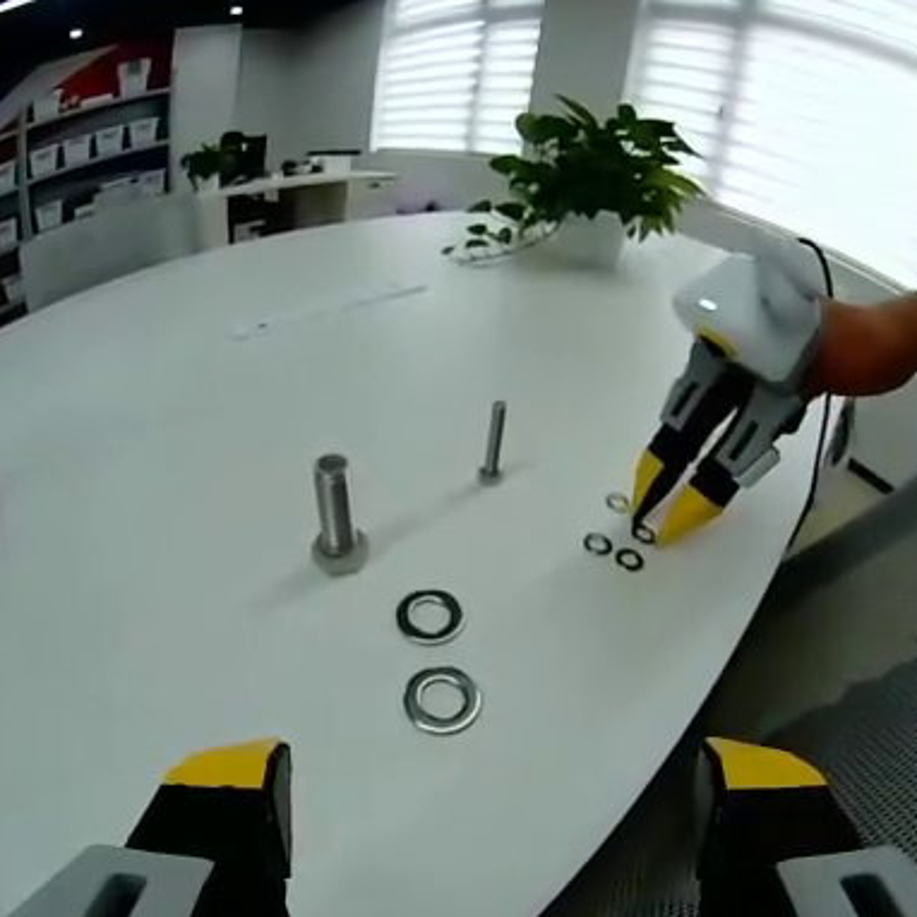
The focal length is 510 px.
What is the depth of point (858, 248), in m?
1.67
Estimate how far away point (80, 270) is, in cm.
69.4
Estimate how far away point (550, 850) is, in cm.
18.3
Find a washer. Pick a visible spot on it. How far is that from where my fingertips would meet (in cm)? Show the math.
Where the fingertips would meet: pixel (492, 766), depth ≈ 11.6 cm
Washer: pixel (430, 678), depth ≈ 24.2 cm
Ahead = object depth - fingertip depth = 24.2 - 11.6 = 12.6 cm
Right of the fingertips ≈ -2.7 cm
Down from the fingertips ≈ 1.5 cm
Straight-line distance = √(ahead² + right² + down²) = √(12.6² + (-2.7)² + 1.5²) = 13.0 cm
